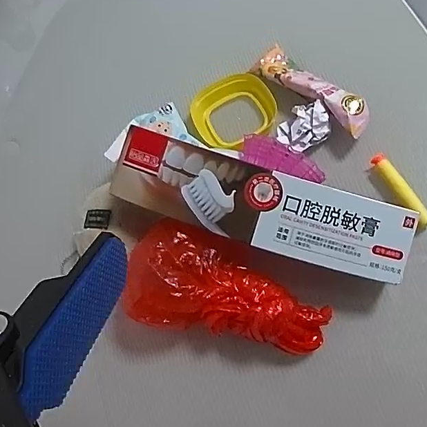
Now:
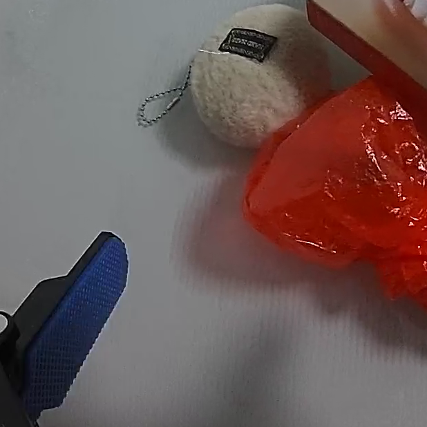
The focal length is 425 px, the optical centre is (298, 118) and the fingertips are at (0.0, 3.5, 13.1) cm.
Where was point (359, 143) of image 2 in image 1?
[152, 266]
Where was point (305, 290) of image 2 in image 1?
[184, 344]
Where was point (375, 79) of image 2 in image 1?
[161, 222]
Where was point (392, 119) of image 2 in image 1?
[173, 243]
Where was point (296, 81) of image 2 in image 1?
[129, 232]
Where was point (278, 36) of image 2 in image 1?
[111, 208]
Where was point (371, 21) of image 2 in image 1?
[143, 194]
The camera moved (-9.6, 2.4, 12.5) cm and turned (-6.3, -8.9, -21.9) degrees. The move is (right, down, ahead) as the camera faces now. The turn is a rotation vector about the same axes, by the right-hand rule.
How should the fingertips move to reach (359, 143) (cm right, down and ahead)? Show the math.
In image 1: (152, 266)
Lens distortion: too large to triangulate
Depth ≈ 13.4 cm
Right of the camera = (x - centre x) · depth / focal length = (359 - 298) · 13.4 / 425 = 1.9 cm
Down from the camera = (y - centre y) · depth / focal length = (143 - 118) · 13.4 / 425 = 0.8 cm
From the fingertips = (right, down, depth) - fingertips = (1.9, 0.8, 13.4) - (0.0, 3.5, 13.1) = (1.9, -2.7, 0.3) cm
Would closing now pinch that exact spot? no
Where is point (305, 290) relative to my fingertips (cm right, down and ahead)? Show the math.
In image 1: (184, 344)
Lens distortion: too large to triangulate
Depth ≈ 18.0 cm
Right of the camera ≈ 0.3 cm
Down from the camera ≈ 7.7 cm
From the fingertips = (right, down, depth) - fingertips = (0.3, 7.7, 18.0) - (0.0, 3.5, 13.1) = (0.3, 4.2, 4.9) cm
Would closing now pinch that exact spot? no
